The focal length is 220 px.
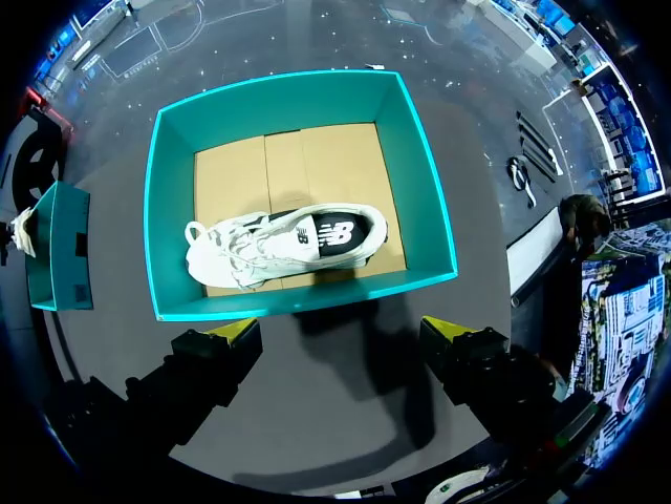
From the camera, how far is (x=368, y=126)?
1.267ft

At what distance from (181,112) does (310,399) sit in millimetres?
524

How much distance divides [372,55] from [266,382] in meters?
2.02

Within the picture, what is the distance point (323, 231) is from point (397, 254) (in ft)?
0.46

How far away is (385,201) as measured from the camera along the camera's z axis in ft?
1.24

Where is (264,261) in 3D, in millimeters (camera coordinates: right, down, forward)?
(-91, 24, 256)

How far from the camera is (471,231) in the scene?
0.40 m

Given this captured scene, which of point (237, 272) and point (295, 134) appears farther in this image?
point (295, 134)

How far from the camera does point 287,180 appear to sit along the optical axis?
35.9 cm

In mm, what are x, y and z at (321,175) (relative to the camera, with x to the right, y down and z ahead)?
(-33, -113, 367)

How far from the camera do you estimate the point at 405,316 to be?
36.6 centimetres

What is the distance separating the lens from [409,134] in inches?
10.85

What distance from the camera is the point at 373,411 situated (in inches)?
13.38

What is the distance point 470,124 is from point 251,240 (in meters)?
0.56

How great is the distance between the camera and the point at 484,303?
0.39m

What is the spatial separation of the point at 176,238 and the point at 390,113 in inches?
15.17

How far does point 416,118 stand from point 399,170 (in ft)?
0.31

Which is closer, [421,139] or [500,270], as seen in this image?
[421,139]

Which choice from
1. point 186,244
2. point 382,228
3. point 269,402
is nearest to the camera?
point 382,228

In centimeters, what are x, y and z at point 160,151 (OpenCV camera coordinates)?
(-25.8, -13.0, 22.3)

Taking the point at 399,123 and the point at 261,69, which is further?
the point at 261,69

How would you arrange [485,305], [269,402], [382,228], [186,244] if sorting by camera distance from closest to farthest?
[382,228]
[186,244]
[269,402]
[485,305]

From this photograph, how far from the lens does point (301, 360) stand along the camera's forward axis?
13.23 inches
